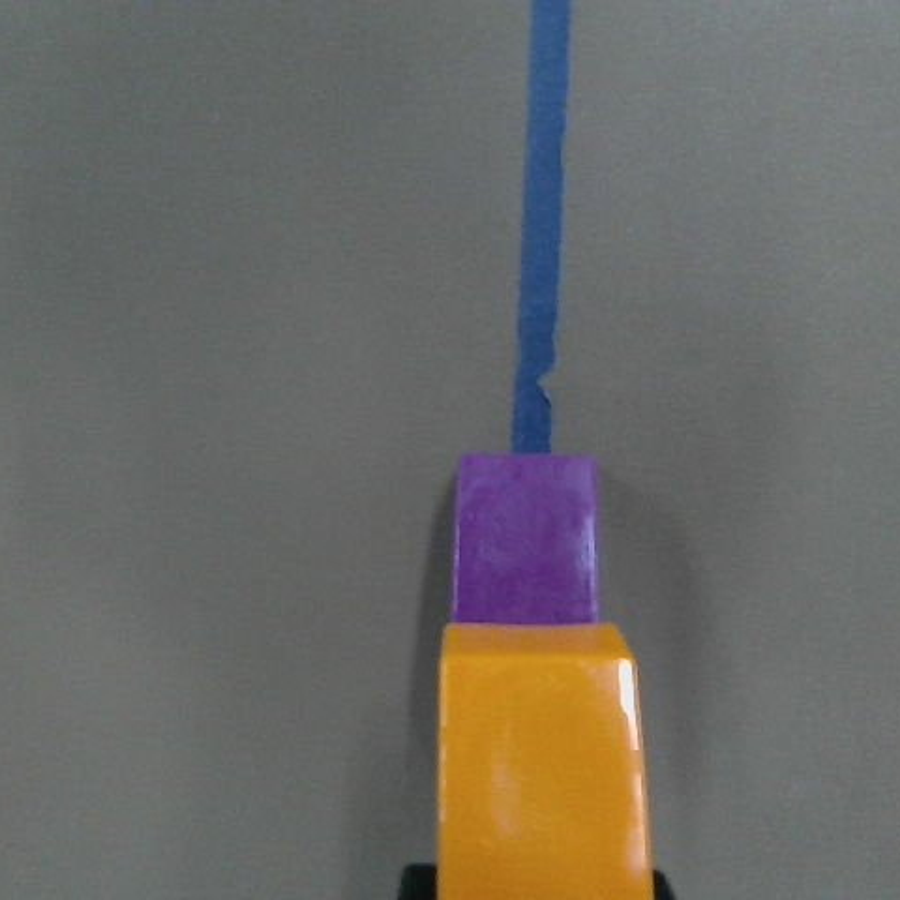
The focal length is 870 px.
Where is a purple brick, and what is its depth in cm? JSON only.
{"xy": [525, 552], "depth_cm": 18.7}
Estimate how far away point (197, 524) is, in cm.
22.4
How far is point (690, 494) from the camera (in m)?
0.214
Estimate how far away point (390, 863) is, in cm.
21.8
